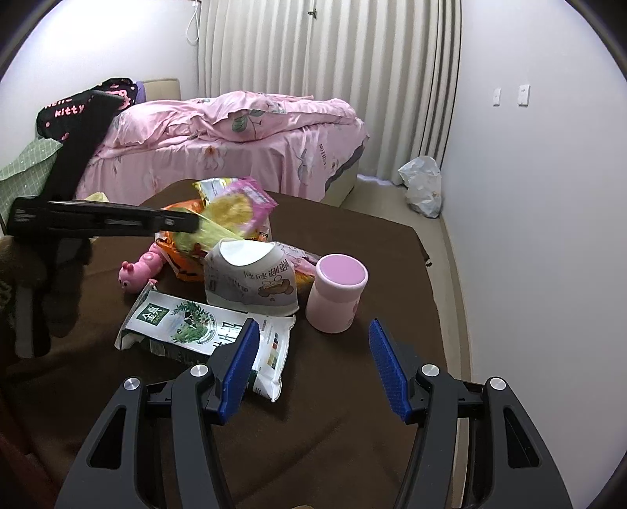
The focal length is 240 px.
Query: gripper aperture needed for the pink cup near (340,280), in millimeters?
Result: 46mm
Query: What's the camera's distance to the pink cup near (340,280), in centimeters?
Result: 21.3cm
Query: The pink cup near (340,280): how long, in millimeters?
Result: 81mm
